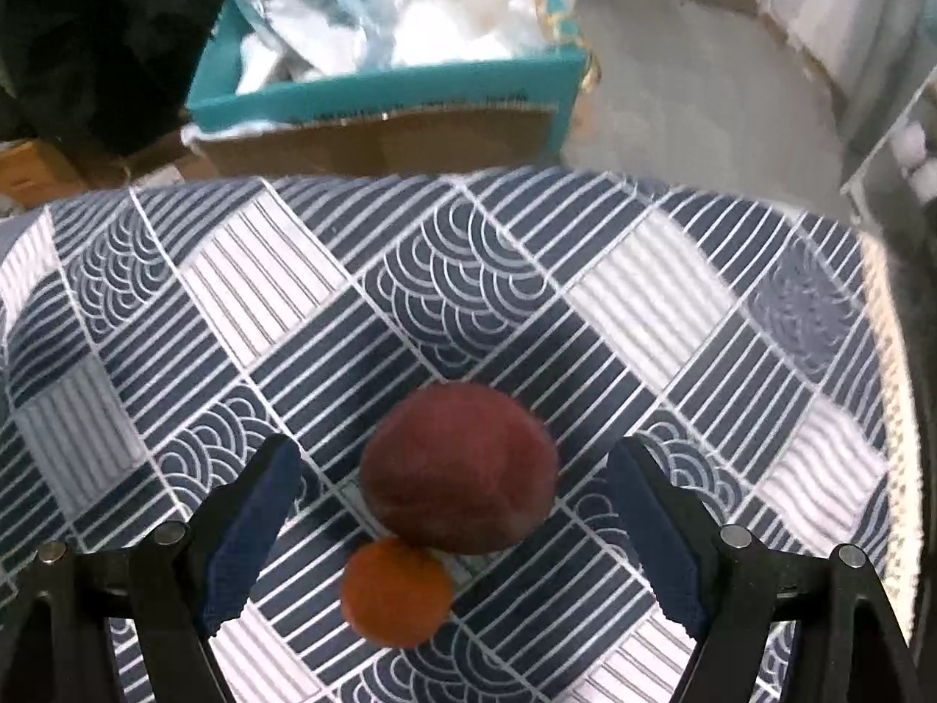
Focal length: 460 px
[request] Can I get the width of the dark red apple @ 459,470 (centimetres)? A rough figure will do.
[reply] Approximately 7 centimetres
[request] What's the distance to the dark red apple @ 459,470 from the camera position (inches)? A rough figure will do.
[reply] Approximately 6 inches
